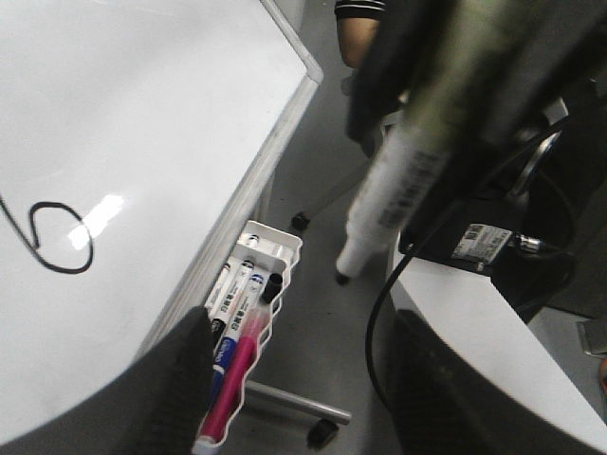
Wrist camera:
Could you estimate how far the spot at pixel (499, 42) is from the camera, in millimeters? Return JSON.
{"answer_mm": 91}
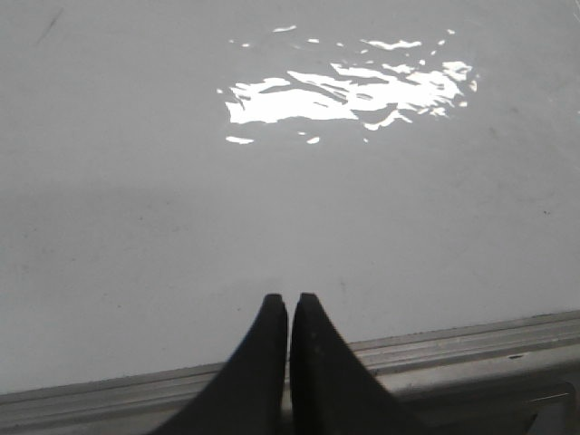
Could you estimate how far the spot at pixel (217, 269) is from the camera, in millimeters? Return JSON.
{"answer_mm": 177}
